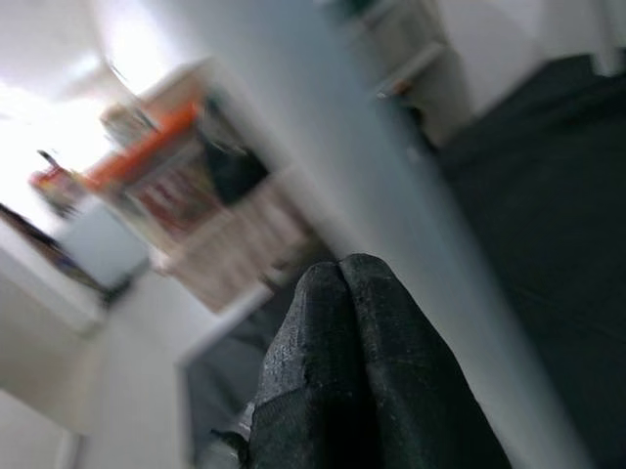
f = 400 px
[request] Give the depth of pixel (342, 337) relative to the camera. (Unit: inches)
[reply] It's about 2.7 inches away.
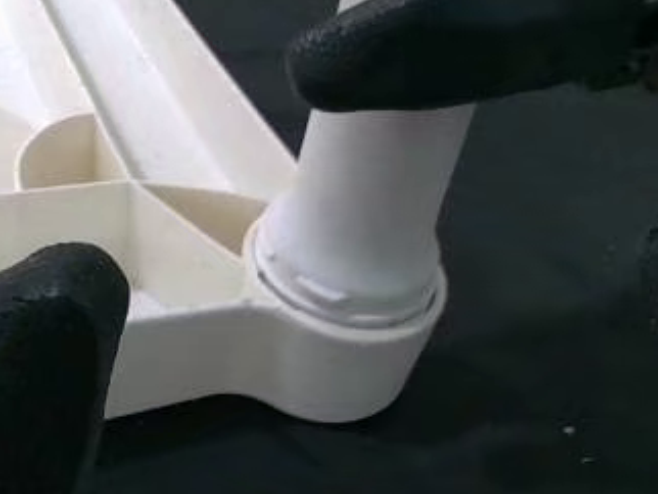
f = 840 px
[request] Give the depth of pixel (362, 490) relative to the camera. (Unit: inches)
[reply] It's about 8.7 inches away.
